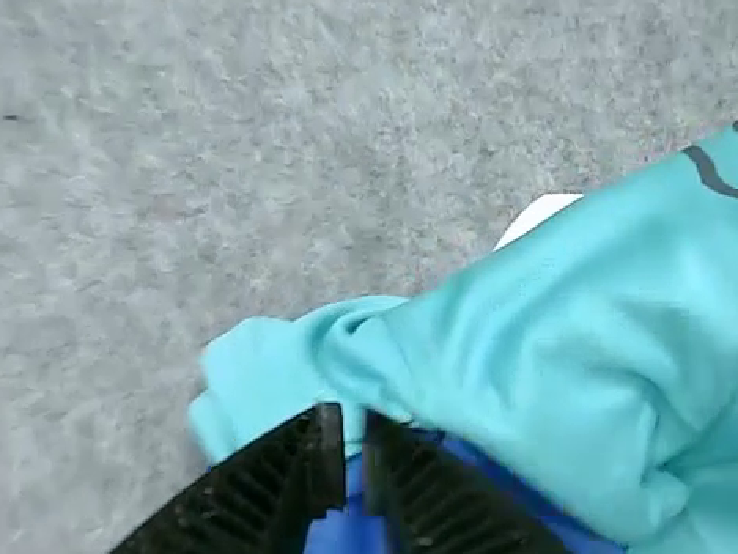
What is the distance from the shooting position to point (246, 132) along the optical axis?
0.249 metres

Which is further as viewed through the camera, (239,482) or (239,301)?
(239,301)

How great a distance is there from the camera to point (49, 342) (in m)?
0.229

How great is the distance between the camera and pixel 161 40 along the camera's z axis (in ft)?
0.836

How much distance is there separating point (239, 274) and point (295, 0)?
10.1cm

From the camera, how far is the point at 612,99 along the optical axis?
0.840 feet

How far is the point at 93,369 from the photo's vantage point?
22.7 cm

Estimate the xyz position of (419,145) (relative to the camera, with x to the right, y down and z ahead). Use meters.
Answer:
(0.018, -0.046, 0.250)

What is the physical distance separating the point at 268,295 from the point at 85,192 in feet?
0.232

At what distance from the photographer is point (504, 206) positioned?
24.7 centimetres

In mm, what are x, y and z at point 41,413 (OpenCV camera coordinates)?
(-103, 43, 224)

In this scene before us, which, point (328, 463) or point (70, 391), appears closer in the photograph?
point (328, 463)

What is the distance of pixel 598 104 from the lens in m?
0.256

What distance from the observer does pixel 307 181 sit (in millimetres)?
246

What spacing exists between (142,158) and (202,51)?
0.144 feet

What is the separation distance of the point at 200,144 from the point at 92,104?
0.040 metres

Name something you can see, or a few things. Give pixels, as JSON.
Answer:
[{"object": "teal shirt", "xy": [592, 364]}]
